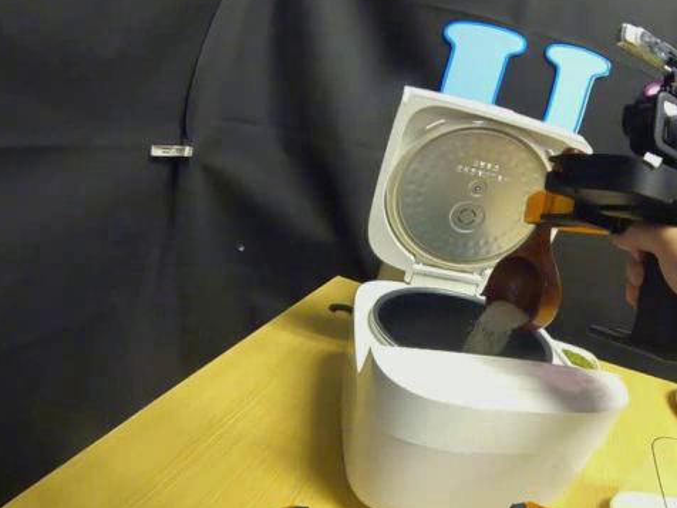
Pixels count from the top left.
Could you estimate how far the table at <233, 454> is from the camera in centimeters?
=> 40.2 cm
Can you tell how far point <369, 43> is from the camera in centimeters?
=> 84.6 cm
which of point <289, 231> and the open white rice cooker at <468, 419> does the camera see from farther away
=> Point <289, 231>
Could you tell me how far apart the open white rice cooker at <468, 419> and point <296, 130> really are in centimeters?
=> 79.8 cm
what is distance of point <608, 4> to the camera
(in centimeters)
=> 66.0 cm
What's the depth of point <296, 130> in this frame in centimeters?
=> 93.4 cm
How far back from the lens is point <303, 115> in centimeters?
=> 92.0 cm
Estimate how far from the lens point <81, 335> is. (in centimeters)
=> 81.3 cm
